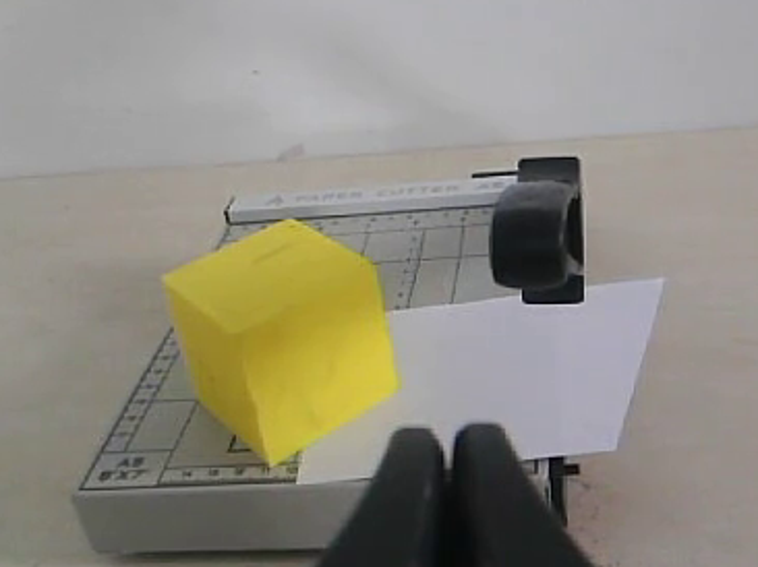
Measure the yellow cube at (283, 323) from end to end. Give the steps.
Real size ≈ 8.3 cm
Edges: (246, 239), (330, 430)
Apparent size = √((330 − 246)² + (430 − 239)²) = 209 px
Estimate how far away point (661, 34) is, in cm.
64.8
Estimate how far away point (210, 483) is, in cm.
38.0
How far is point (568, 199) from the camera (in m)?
0.257
